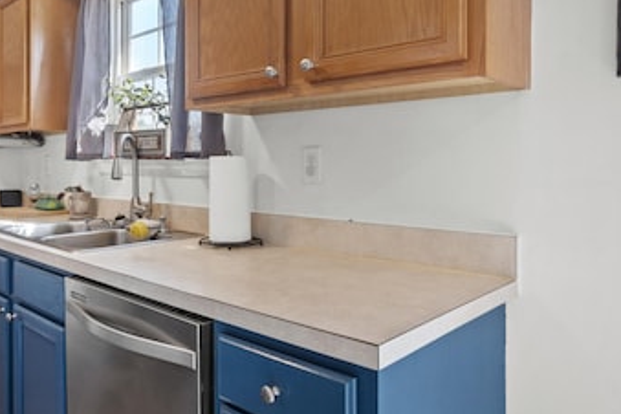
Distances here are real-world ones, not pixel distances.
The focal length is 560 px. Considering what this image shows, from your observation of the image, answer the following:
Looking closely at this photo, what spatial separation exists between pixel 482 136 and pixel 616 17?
14.7 inches

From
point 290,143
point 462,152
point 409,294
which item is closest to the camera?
point 409,294

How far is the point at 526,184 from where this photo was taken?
1419 millimetres

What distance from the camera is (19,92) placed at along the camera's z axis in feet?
8.84

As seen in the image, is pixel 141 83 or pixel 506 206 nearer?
pixel 506 206

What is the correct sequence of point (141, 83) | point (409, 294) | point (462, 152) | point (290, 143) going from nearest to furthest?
point (409, 294), point (462, 152), point (290, 143), point (141, 83)

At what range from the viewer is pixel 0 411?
2003mm

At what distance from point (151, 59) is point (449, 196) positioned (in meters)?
1.61

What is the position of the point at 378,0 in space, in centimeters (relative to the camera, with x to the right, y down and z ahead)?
(15, -47, 128)

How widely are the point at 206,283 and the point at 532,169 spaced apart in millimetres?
813

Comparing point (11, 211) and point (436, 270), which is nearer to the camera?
point (436, 270)

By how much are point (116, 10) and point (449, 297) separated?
2176 mm

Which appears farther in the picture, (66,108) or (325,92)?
(66,108)

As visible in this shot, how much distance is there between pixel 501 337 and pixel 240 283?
632 millimetres

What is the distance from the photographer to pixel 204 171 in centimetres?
218

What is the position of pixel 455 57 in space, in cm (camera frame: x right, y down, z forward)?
(29, -31, 118)

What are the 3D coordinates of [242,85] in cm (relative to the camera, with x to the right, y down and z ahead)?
(-20, -35, 156)

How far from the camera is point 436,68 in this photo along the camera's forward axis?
1225mm

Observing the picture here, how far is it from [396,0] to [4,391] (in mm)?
1873

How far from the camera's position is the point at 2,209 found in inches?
120

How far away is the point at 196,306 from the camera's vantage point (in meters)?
1.20

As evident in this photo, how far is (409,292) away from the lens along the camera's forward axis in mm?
1274

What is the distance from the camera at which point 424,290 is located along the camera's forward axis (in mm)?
1294
